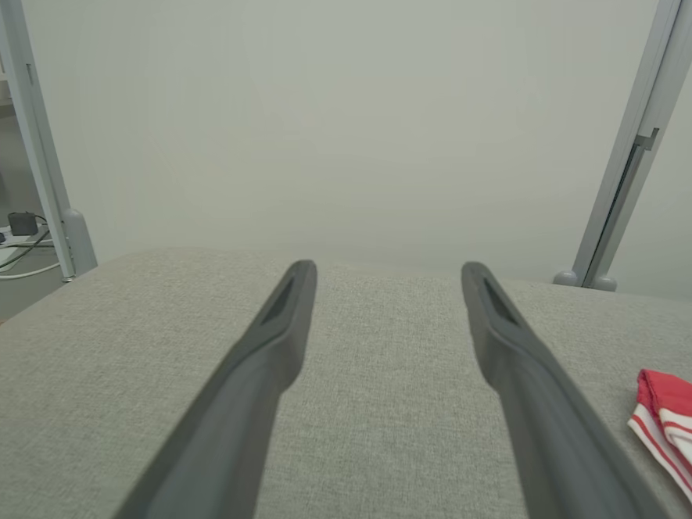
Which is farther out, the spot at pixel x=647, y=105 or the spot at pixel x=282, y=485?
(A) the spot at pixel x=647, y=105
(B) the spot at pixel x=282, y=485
(A) the spot at pixel x=647, y=105

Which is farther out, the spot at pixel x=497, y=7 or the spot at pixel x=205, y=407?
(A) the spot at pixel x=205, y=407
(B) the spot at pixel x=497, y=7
(B) the spot at pixel x=497, y=7

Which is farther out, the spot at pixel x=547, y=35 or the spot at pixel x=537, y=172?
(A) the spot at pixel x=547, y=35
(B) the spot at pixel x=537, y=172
(B) the spot at pixel x=537, y=172

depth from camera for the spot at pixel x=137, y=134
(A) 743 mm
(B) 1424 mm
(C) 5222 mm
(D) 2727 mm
(A) 743 mm

